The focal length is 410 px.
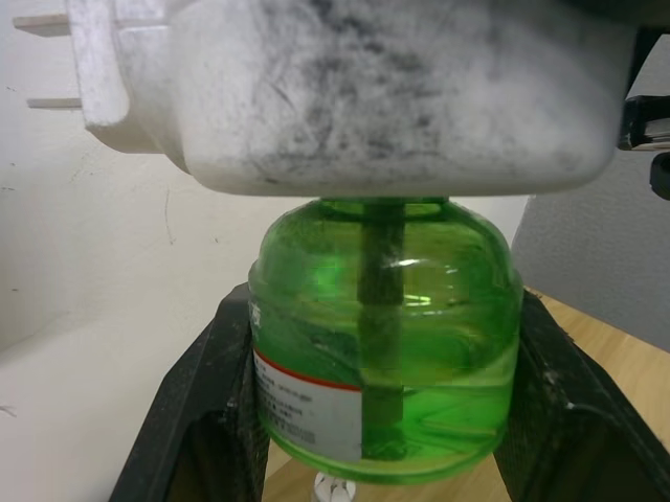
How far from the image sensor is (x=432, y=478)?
2.39 inches

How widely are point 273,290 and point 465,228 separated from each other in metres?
0.031

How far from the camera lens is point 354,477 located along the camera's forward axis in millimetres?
61

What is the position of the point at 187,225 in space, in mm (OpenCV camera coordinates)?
(-92, -15, 256)

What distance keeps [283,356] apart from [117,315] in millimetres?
221

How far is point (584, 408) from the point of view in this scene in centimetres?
5.8

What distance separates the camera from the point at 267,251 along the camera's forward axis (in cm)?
6.7

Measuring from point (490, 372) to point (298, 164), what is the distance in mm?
42

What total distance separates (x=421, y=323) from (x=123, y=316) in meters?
0.237

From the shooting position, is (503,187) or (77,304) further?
(77,304)

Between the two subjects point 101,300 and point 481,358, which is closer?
point 481,358

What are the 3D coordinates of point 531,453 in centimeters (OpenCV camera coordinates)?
(3.0, 3.2, 6.3)

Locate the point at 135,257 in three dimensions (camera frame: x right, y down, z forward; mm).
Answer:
(-116, 5, 239)

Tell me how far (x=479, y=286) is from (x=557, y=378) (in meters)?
0.018

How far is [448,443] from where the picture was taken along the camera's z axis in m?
0.061

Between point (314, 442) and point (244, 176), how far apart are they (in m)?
0.041

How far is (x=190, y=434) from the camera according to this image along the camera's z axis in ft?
0.185

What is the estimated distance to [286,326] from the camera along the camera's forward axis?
0.201 ft

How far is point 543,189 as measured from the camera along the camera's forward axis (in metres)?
0.052

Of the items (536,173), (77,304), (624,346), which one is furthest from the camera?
(624,346)

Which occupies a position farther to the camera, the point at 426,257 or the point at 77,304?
the point at 77,304

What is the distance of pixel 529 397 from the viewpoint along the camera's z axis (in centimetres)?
6.4

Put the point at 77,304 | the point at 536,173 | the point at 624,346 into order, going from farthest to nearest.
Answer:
1. the point at 624,346
2. the point at 77,304
3. the point at 536,173
